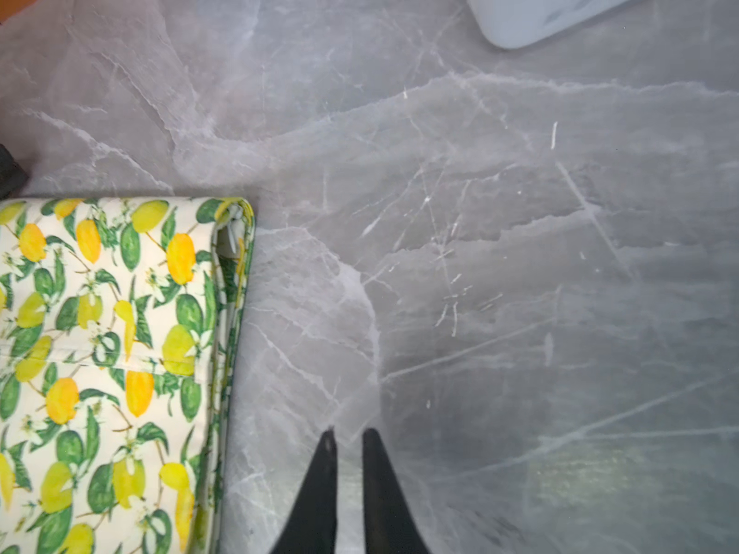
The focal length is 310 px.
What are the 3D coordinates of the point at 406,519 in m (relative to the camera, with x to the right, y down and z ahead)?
(0.007, 0.045, 0.064)

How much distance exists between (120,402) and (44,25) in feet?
1.156

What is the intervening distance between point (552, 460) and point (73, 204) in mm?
269

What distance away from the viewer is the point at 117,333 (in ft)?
0.509

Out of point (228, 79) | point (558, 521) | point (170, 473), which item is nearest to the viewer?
point (558, 521)

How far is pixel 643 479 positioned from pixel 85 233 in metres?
0.272

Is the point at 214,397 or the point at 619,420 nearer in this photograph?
the point at 619,420

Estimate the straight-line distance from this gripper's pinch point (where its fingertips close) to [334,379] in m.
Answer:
0.045

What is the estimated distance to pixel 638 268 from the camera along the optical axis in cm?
12.1

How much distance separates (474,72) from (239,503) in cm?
21.6

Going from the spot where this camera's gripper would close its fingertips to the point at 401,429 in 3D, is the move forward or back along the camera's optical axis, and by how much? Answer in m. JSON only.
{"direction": "forward", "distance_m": 0.034}

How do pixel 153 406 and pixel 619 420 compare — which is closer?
pixel 619 420

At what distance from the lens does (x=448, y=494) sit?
12.1cm

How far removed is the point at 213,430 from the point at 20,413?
0.130m

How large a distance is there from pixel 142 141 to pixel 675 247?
28.7 centimetres

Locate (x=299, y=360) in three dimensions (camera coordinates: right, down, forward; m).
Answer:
(-0.034, 0.036, 0.145)

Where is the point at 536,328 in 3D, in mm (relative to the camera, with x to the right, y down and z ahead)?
(63, 18, 125)

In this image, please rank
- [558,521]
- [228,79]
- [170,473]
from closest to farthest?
[558,521]
[170,473]
[228,79]

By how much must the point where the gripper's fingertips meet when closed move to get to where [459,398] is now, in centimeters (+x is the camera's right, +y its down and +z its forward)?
(4.2, -0.3, 3.1)

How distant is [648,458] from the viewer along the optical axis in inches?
4.34

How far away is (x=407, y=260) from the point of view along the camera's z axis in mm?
141

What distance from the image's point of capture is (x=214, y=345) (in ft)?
0.453

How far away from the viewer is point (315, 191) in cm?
16.0

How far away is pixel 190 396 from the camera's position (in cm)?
13.5

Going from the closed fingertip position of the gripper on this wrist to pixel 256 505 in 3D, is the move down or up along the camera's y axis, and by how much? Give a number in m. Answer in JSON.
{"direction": "down", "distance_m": 0.046}

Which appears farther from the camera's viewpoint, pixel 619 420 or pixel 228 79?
pixel 228 79

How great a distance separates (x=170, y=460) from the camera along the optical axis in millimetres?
135
